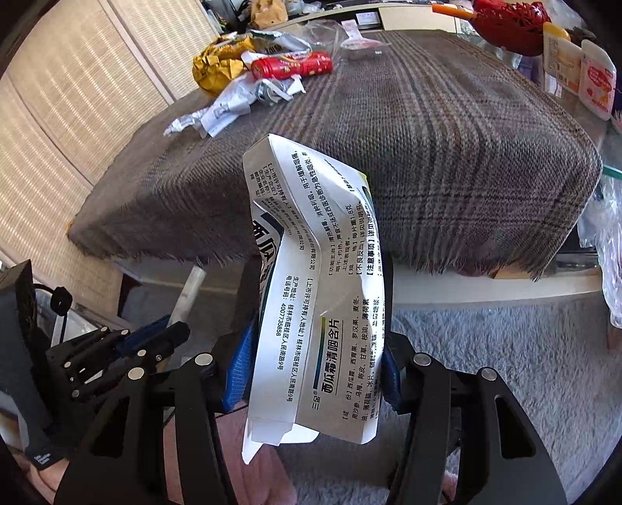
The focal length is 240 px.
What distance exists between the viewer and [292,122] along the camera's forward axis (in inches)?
6.70

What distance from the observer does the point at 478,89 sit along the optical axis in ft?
0.42

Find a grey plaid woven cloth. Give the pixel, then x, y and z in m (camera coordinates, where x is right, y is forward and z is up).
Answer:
(447, 163), at (0.085, 0.123, 0.057)

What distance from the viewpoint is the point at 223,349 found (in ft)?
0.28

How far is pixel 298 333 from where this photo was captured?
0.329 feet

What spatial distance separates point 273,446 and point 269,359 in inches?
16.34

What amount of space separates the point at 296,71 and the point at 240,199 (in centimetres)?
15.3

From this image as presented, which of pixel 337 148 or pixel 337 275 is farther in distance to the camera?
pixel 337 148

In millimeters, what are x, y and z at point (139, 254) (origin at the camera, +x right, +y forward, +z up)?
(-319, 364, 2)

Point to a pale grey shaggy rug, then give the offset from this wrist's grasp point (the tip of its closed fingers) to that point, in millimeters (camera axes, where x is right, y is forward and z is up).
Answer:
(505, 350), offset (378, 191, -147)

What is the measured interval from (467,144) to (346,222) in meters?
0.09

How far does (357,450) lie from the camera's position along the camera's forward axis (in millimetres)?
326

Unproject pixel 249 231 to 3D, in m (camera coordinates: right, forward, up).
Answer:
(-0.062, 0.238, 0.025)

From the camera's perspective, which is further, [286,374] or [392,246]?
[392,246]

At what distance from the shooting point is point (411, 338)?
0.41m

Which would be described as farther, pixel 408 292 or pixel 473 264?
pixel 408 292

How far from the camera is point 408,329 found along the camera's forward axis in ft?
1.36

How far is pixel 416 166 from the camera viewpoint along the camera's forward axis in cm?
13.2

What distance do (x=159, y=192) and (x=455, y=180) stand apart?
0.26 m
